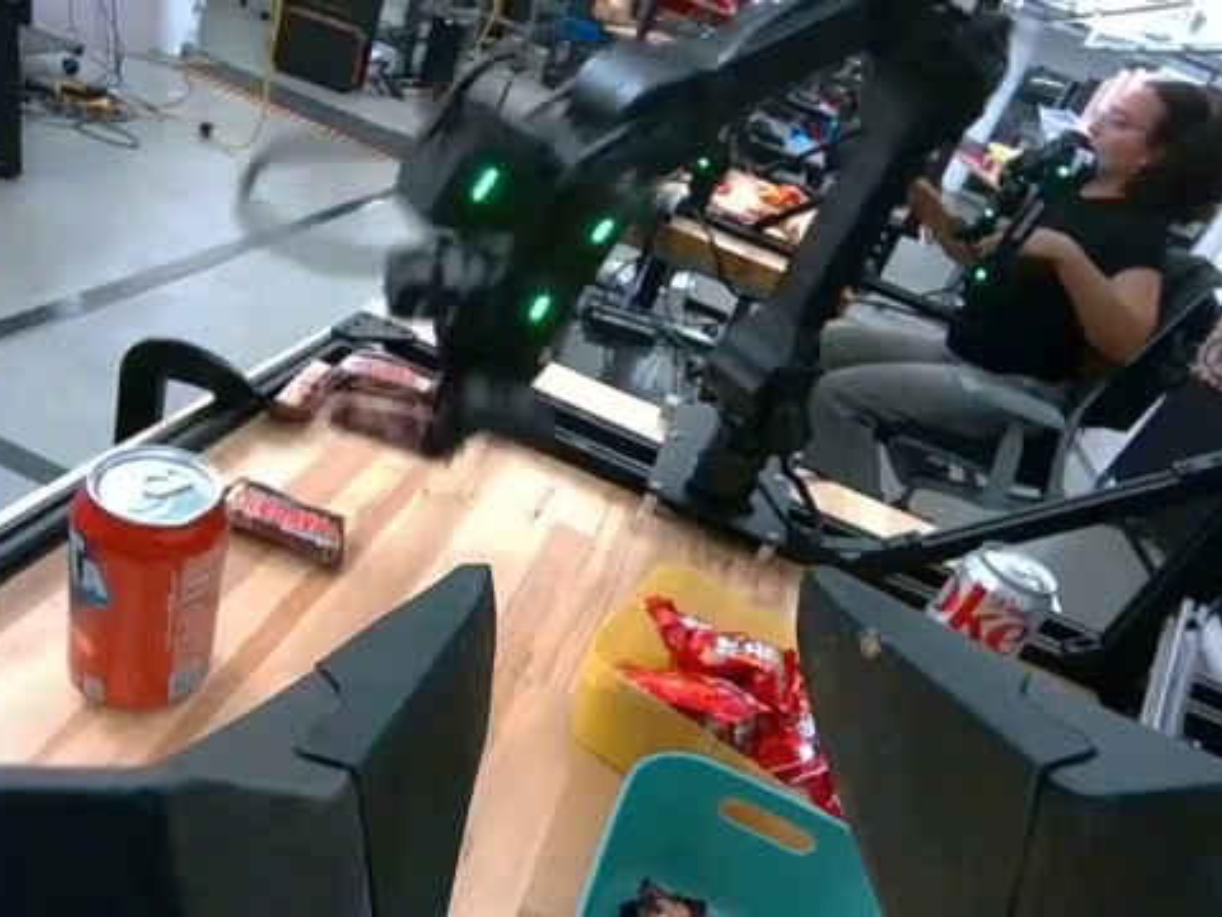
(1) Suppose the red can near (x=148, y=543) gets nudged to the left in the picture; would it end up more centred?
Solution: No.
(2) If you pan a magnifier downward starting at the photo's top edge, which of the red can near (x=148, y=543) or the brown candy bar near (x=316, y=380) does it pass over first?
Solution: The brown candy bar.
